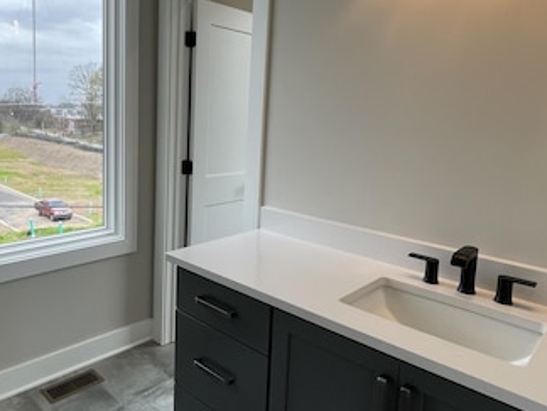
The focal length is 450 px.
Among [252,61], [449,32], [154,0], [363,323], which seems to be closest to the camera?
[363,323]

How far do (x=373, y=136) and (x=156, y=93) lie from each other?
4.41 ft

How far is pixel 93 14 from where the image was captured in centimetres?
221

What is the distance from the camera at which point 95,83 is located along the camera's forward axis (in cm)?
230

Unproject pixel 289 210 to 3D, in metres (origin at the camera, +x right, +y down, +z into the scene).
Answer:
(0.06, 0.01, 2.00)

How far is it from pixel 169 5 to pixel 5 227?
1.43 metres

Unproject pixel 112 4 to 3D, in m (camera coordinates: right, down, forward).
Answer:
(-0.86, -1.08, 2.23)

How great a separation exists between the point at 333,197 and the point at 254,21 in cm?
86

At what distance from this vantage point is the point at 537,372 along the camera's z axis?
42.2 inches

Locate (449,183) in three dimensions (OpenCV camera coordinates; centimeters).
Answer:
(58, -8, 157)

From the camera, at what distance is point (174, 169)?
8.31 ft

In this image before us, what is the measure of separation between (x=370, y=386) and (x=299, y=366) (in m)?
0.21

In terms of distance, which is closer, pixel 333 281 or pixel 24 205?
pixel 333 281

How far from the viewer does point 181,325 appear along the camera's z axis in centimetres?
166

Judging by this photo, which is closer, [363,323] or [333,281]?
[363,323]

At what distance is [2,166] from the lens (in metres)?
2.00

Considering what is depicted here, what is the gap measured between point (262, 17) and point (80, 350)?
1971 millimetres

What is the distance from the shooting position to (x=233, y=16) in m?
2.63

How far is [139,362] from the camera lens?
2.53 metres

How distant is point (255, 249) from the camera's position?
1.79 m

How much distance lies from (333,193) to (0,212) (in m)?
1.57

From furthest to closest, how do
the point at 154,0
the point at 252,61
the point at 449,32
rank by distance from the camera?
the point at 154,0 → the point at 252,61 → the point at 449,32

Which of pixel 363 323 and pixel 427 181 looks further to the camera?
pixel 427 181
